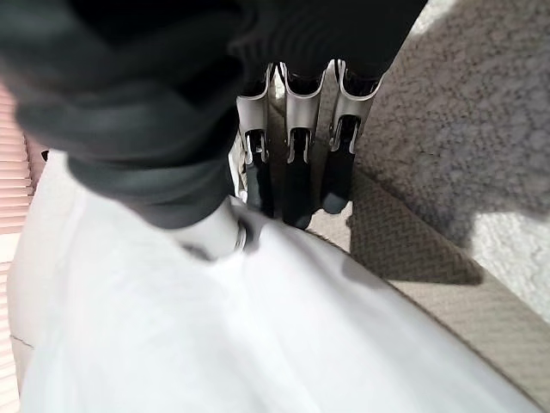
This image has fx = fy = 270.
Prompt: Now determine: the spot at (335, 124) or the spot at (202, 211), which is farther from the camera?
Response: The spot at (335, 124)

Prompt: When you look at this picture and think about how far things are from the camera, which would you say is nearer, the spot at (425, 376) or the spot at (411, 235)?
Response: The spot at (425, 376)

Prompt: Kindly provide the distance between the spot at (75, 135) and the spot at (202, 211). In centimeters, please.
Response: 3.3 cm

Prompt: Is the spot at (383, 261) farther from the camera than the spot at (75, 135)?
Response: Yes

